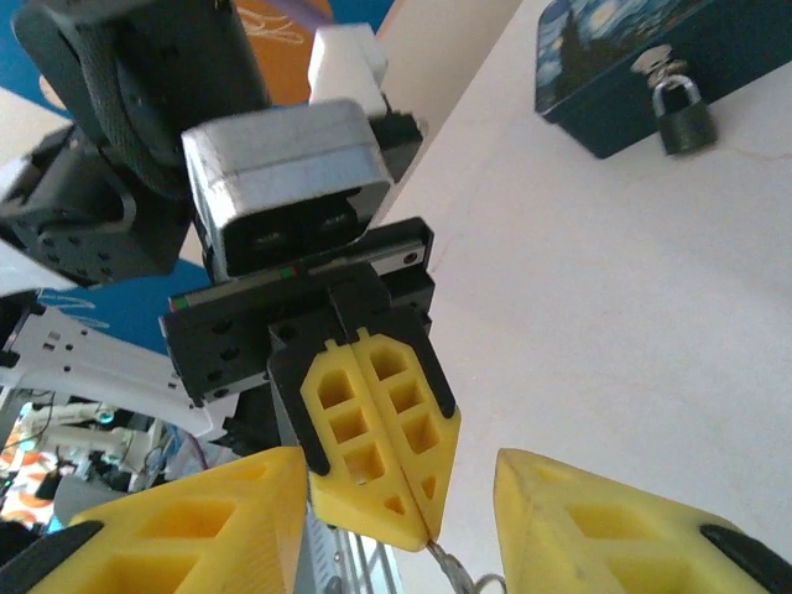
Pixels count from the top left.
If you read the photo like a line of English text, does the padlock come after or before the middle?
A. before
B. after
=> B
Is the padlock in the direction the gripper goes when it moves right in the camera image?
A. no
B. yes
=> B
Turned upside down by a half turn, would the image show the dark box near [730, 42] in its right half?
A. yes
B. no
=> B
